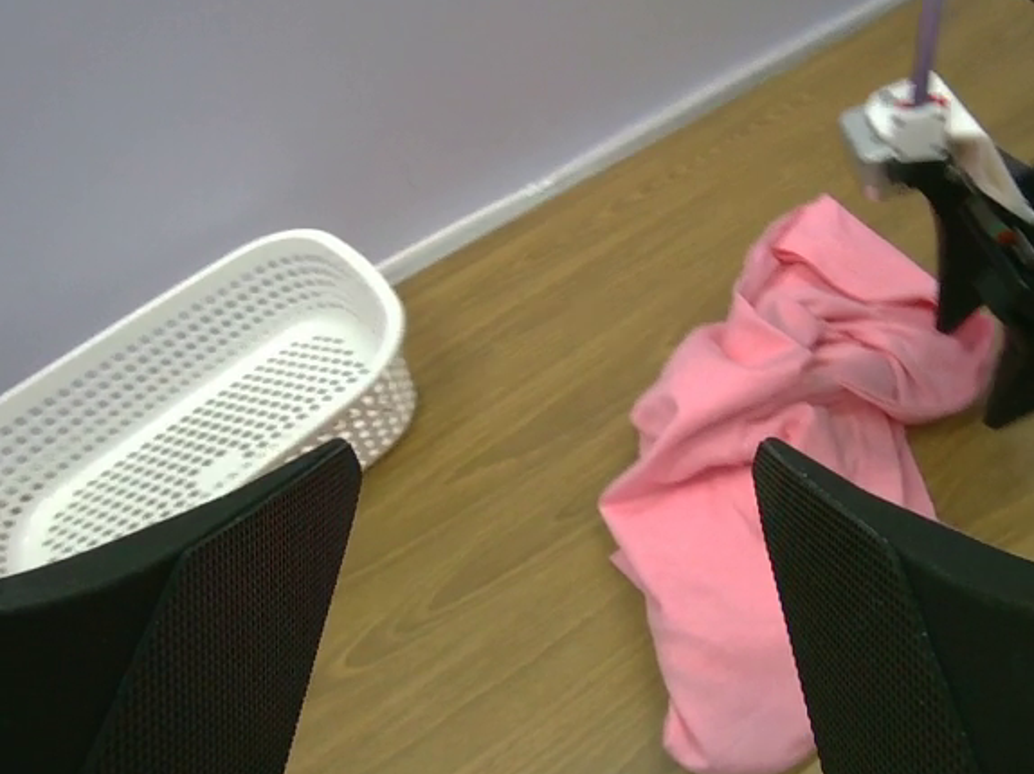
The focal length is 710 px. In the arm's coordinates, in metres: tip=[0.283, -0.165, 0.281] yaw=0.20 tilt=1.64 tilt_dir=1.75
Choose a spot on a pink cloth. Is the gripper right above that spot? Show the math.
Pink cloth: pixel (858, 368)
Where the gripper would land: (692, 750)
Offset right in the image: about 0.124 m
Offset up in the image: about 0.197 m
Image right, in the arm's axes = (cos(yaw), sin(yaw)) = (cos(0.20), sin(0.20)) = (0.980, 0.199)
Image up, in the arm's axes = (-sin(yaw), cos(yaw)) = (-0.199, 0.980)
Move = offset right * image right + offset up * image up = 0.124 * (0.980, 0.199) + 0.197 * (-0.199, 0.980) = (0.082, 0.218) m
Goal = tip + move = (0.283, -0.165) + (0.082, 0.218) = (0.365, 0.053) m
Distance to move = sqrt(0.082^2 + 0.218^2) = 0.233 m
Lined up (within 0.02 m)? 0.233 >= 0.02, so no
